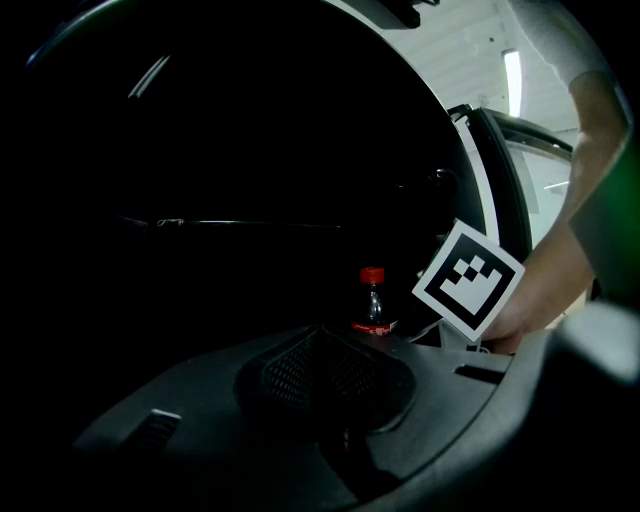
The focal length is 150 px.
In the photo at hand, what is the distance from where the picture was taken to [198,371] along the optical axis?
0.053m

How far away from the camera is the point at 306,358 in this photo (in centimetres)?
9.3

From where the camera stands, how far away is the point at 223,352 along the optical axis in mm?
66

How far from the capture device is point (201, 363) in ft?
0.188

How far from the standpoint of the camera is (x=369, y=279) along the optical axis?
17.3cm
